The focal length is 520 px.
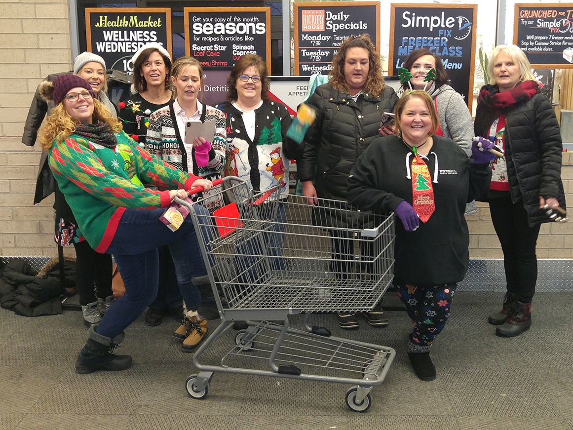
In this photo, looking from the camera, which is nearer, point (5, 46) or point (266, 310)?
point (266, 310)

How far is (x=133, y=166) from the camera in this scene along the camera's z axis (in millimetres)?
2928

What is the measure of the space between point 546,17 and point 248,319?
3367mm

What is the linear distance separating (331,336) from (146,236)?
131cm

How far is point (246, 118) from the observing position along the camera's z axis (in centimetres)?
344

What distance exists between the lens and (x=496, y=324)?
11.9ft

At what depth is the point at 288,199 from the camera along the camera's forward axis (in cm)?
402

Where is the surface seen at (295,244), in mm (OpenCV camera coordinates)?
(47, 154, 2724)

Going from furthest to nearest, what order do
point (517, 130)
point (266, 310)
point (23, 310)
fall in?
point (23, 310) → point (517, 130) → point (266, 310)

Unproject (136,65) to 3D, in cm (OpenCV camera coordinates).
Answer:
(-102, -101, 350)

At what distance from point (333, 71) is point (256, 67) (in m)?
0.51

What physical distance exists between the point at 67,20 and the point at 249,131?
194 centimetres

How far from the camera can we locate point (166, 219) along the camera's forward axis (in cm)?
260

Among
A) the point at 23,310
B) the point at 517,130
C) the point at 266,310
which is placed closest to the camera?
the point at 266,310

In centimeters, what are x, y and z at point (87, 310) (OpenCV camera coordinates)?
(-140, 67, 363)

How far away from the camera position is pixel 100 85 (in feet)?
11.3

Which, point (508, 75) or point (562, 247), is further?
point (562, 247)

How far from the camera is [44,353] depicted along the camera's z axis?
129 inches

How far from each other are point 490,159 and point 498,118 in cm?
74

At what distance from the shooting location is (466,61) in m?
4.08

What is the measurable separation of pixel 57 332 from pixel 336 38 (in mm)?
3016

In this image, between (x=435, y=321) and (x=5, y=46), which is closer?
(x=435, y=321)

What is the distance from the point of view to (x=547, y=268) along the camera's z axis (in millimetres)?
4284
